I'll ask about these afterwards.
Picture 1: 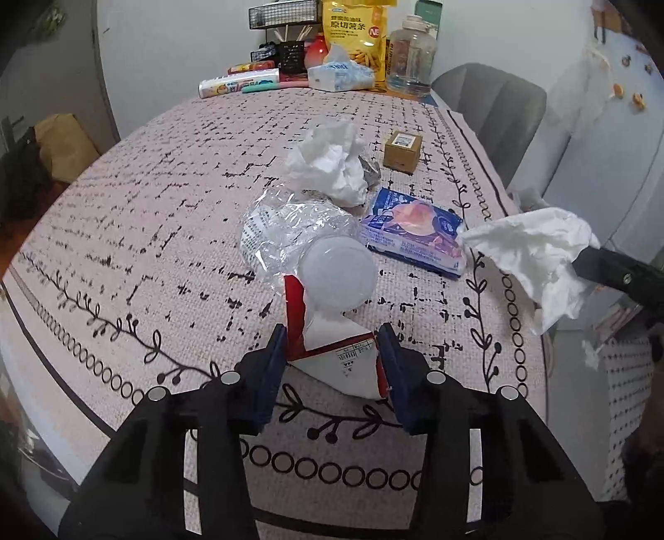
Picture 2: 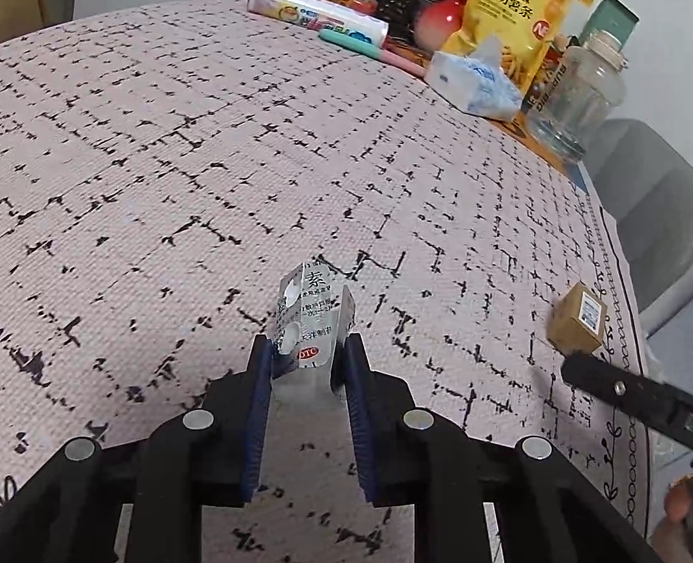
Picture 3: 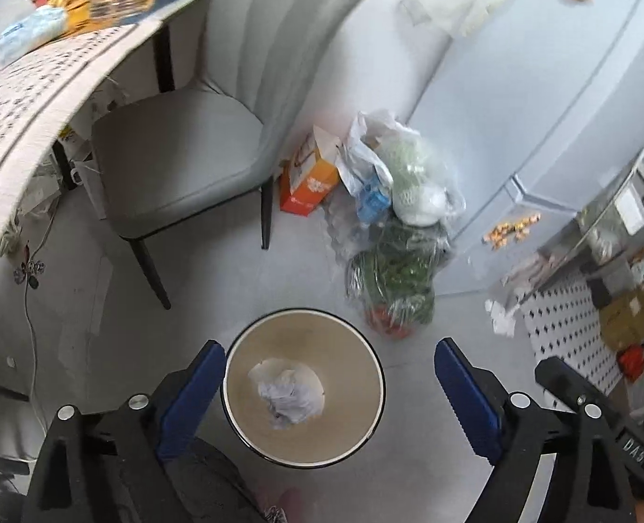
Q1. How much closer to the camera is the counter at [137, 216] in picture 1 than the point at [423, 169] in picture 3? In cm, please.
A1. 51.4 cm.

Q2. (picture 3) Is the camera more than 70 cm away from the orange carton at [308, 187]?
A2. Yep.

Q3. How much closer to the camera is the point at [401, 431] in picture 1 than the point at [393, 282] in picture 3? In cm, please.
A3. 69.2 cm.

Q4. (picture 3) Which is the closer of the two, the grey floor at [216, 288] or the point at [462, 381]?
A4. The point at [462, 381].

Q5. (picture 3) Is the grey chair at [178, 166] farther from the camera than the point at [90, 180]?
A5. Nope.

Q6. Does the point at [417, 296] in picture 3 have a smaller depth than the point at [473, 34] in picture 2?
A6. Nope.

